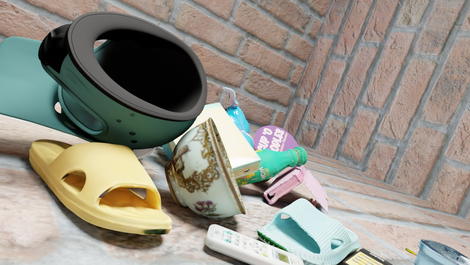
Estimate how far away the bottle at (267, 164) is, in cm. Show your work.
Edges: (237, 178), (304, 164)
Actual size parallel to the image plane ≈ 15.2 cm
Size in pixels = √((304 - 237)² + (178 - 164)²) = 68 px
Focal length ≈ 340 px
Distance from the camera = focal length × actual size / size in pixels = 340 × 15.2 / 68 = 76.0 cm
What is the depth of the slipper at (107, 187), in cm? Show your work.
Edges: (32, 142), (169, 232)
Actual size parallel to the image plane ≈ 21.1 cm
Size in pixels = √((169 - 32)² + (232 - 142)²) = 164 px
Distance from the camera = focal length × actual size / size in pixels = 340 × 21.1 / 164 = 43.7 cm
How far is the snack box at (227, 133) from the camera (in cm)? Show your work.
Edges: (200, 112), (256, 171)
Actual size parallel to the image plane ≈ 16.5 cm
Size in pixels = √((256 - 200)² + (171 - 112)²) = 81 px
Distance from the camera = focal length × actual size / size in pixels = 340 × 16.5 / 81 = 69.3 cm
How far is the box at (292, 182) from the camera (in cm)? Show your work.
Edges: (263, 192), (327, 201)
Actual size parallel to the image plane ≈ 15.7 cm
Size in pixels = √((327 - 263)² + (201 - 192)²) = 65 px
Distance from the camera = focal length × actual size / size in pixels = 340 × 15.7 / 65 = 82.1 cm
